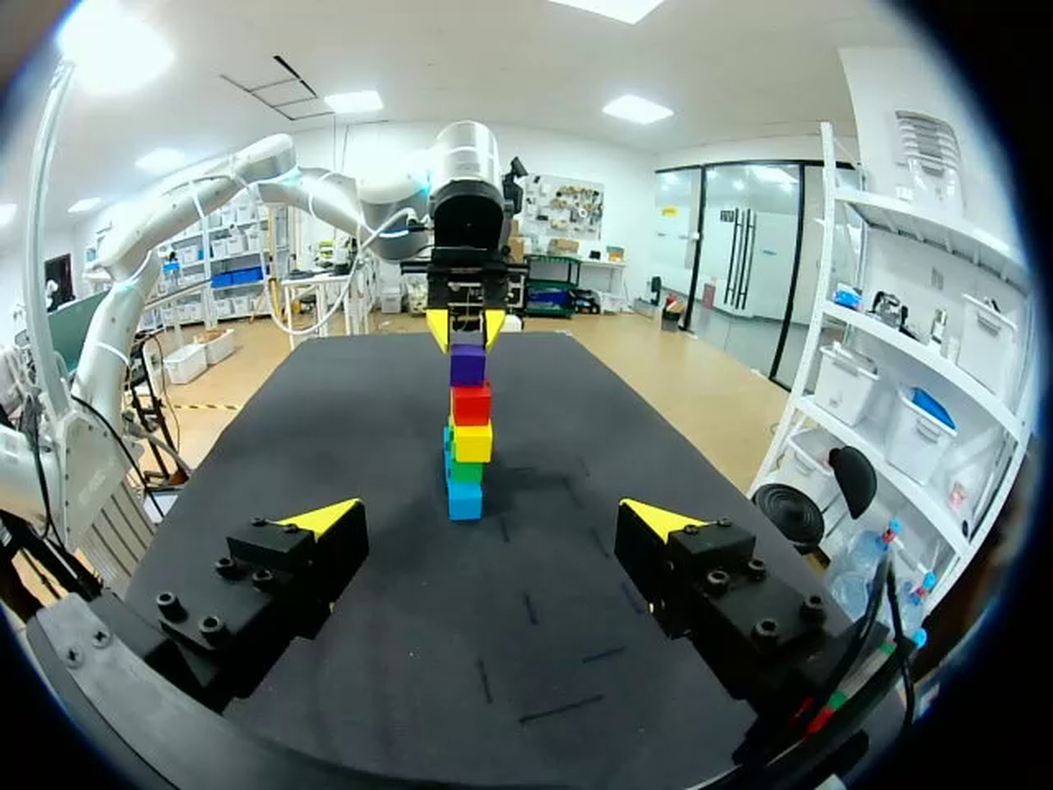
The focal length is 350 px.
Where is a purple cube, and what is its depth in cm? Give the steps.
Location: (466, 357)
Edges: (468, 344), (468, 385)
Apparent size = 385 - 344 = 41 px
Actual size ≈ 3.6 cm
Depth = focal length · actual size / apparent size = 350 · 3.6 / 41 = 30.7 cm
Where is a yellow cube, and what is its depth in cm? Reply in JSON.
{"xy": [473, 440], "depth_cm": 29.4}
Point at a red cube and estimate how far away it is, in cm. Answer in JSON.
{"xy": [469, 404], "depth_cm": 29.5}
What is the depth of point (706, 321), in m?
3.83
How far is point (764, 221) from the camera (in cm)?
265.8
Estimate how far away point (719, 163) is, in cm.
305.0
